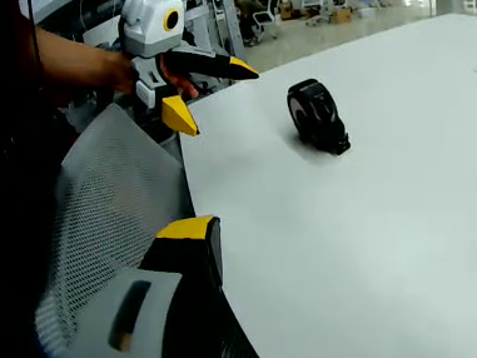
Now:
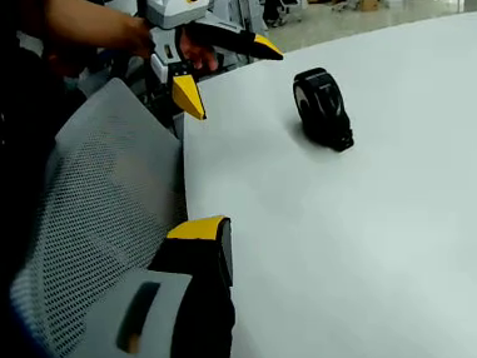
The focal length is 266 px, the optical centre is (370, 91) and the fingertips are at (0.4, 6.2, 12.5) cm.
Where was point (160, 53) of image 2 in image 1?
[145, 79]
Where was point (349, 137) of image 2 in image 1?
[345, 140]
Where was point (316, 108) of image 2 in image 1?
[312, 116]
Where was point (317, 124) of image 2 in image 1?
[313, 131]
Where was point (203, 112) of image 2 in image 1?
[197, 129]
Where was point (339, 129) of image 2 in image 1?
[336, 134]
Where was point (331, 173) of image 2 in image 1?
[329, 178]
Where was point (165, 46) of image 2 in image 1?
[149, 73]
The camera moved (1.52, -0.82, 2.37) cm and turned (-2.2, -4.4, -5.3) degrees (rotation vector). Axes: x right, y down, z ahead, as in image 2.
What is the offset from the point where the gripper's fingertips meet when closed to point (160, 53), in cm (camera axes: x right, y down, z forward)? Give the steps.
Same point in image 1: (145, 79)
Lens distortion: too large to triangulate
Estimated depth ~ 20.8 cm
Right of the camera ~ -21.5 cm
Down from the camera ~ -4.0 cm
From the fingertips = (right, down, depth) - fingertips = (-21.5, -4.0, 20.8) - (0.4, 6.2, 12.5) = (-21.9, -10.2, 8.3) cm
Would the fingertips close on that exact spot? no
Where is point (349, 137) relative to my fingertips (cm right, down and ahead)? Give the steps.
Same point in image 1: (345, 140)
Lens distortion: small
Without the rotation = (345, 140) rotated by (2.2, 4.4, 5.3) degrees = (362, 128)
Disparity in x = 362 - 349 = 13 px
Pixels from centre = 362 - 370 = -8 px
Depth = (focal length * move right - pixels from centre * move ahead) / disparity = (266 * 1.52 - (-8) * 2.37) / 13 = (404.32 - (-18.96)) / 13 = 423.28 / 13 = 32.6 cm
Right of the camera = (x - centre x) * depth / focal length = (349 - 370) * 32.6 / 266 = -2.6 cm
Down from the camera = (y - centre y) * depth / focal length = (137 - 91) * 32.6 / 266 = 5.6 cm
From the fingertips = (right, down, depth) - fingertips = (-2.6, 5.6, 32.6) - (0.4, 6.2, 12.5) = (-3.0, -0.6, 20.1) cm
Would the fingertips close on that exact spot? no
